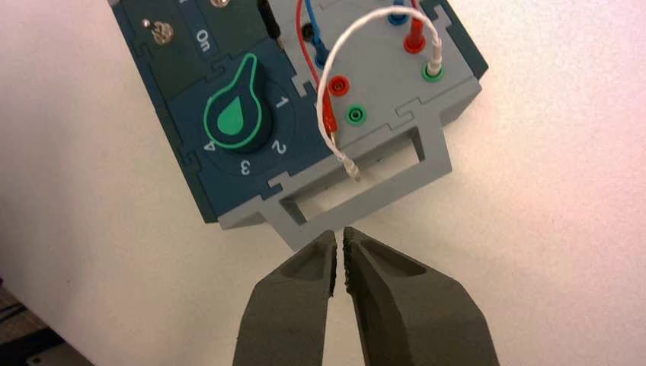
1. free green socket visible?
yes
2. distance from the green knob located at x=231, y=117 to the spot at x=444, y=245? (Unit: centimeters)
~20.7 centimetres
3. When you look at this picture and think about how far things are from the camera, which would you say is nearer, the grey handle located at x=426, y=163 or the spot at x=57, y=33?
the grey handle located at x=426, y=163
